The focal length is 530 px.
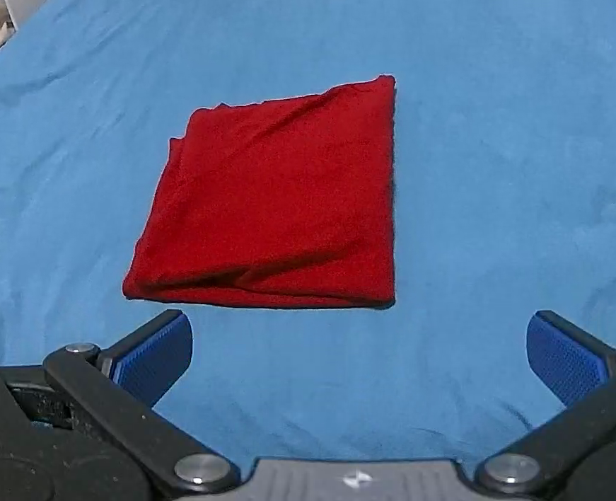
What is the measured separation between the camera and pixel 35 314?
481 millimetres

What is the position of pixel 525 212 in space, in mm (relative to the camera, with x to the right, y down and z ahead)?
(205, -34, 465)

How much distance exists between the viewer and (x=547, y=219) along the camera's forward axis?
1.491 ft

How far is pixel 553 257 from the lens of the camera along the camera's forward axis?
1.388 ft

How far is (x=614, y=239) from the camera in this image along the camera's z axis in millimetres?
423

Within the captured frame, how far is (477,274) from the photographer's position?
42.7cm

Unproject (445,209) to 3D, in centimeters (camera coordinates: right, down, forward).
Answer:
(12.9, -3.8, 48.3)

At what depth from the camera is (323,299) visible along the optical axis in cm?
43.6

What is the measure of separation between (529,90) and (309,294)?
0.408 m

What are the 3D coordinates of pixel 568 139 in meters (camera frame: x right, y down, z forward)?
(0.292, -0.123, 0.530)

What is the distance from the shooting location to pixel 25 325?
1.548ft

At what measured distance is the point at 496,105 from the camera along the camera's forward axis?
59.5 cm

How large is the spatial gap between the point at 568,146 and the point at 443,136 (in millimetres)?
143

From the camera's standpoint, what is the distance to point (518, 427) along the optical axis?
0.331 meters
